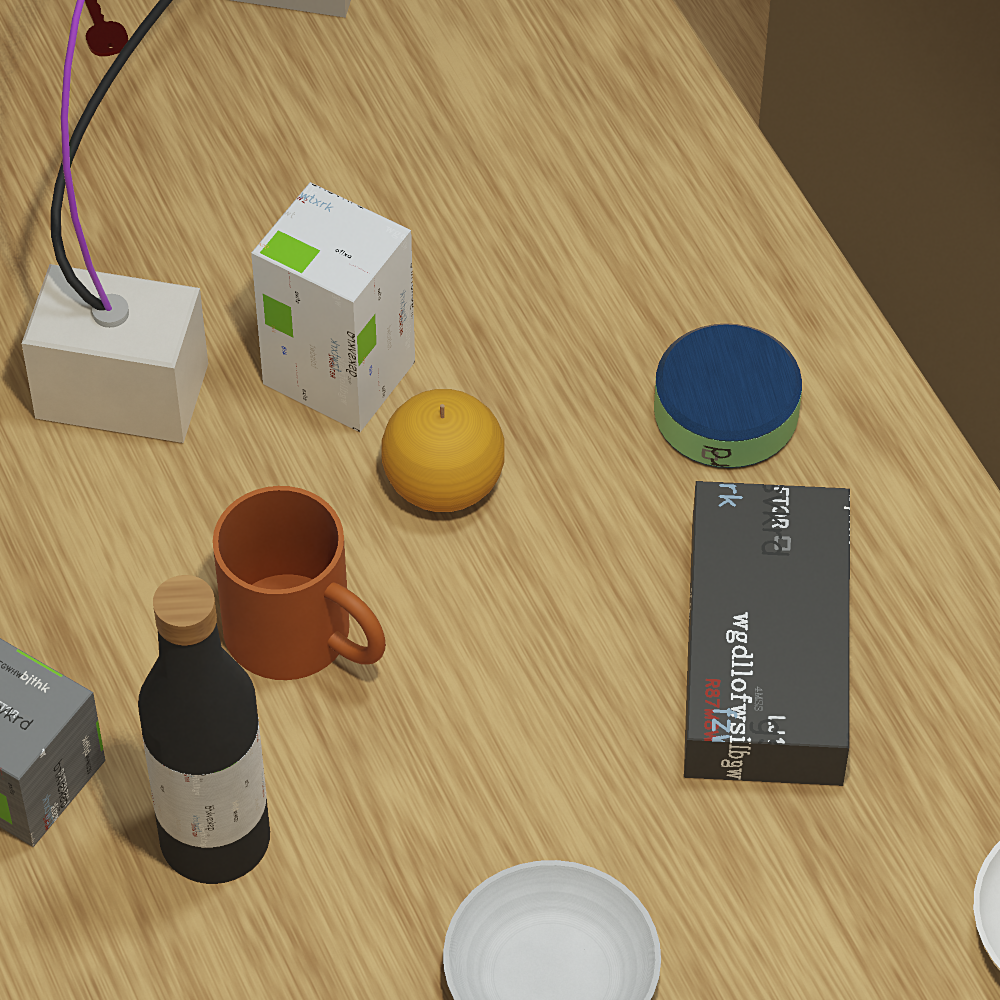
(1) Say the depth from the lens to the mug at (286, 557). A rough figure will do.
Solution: The distance between the lens and the mug at (286, 557) is 6 ft.
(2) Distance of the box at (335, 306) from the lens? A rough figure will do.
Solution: In camera coordinates, the box at (335, 306) has a depth of 6 ft.
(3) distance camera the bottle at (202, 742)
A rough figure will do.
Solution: The bottle at (202, 742) appears at a camera distance of 6 ft.
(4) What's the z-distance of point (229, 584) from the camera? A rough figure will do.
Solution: In camera coordinates, point (229, 584) has a depth of 6 ft.
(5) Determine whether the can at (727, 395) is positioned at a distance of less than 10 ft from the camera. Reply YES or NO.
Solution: YES
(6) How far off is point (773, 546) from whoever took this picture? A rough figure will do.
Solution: From the viewpoint of this photo, point (773, 546) is 6 ft away.
